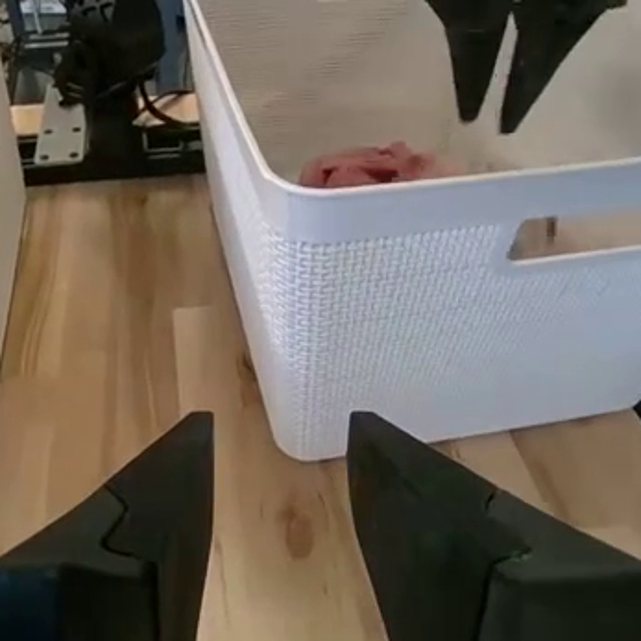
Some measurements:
(1) Is the cloth @ (x=359, y=167) on the gripper's line, within 40 millimetres?
(A) No
(B) Yes
Solution: A
